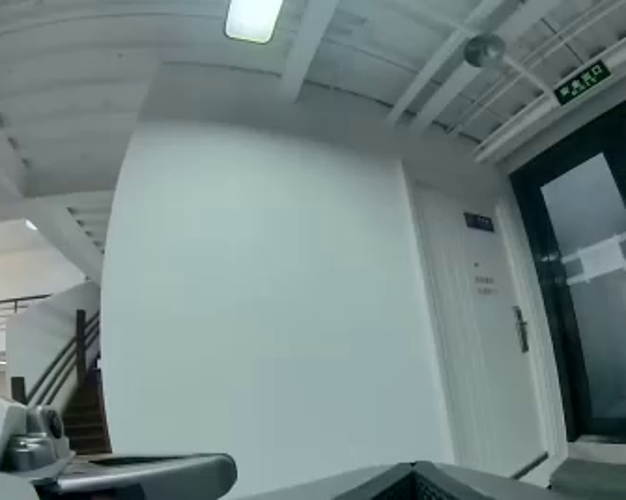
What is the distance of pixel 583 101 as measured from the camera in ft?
4.755

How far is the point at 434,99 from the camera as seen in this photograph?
1656mm

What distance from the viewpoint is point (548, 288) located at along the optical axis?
1659 mm

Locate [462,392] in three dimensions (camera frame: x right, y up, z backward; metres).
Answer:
(0.769, -0.751, -1.204)

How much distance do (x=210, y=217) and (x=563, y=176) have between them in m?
2.424

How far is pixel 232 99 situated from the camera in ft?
4.955

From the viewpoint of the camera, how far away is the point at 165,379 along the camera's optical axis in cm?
92.1

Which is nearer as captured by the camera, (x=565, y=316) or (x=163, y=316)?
(x=163, y=316)

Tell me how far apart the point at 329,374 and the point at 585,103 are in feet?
8.404

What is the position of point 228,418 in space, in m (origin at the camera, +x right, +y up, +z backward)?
(-0.332, -0.566, -0.908)

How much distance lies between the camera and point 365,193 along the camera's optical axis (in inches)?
58.89

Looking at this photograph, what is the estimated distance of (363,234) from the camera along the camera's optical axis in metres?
1.385

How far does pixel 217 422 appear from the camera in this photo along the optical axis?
895mm

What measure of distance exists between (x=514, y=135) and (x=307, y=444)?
7.560ft

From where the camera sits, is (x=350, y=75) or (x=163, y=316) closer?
(x=163, y=316)

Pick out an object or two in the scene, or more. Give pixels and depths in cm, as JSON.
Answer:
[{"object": "white door", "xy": [488, 327], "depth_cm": 143.1}, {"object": "small dark handle", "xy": [524, 334], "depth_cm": 148.3}]

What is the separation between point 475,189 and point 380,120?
0.837m

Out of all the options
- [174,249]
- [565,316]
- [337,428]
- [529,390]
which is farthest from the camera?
[565,316]
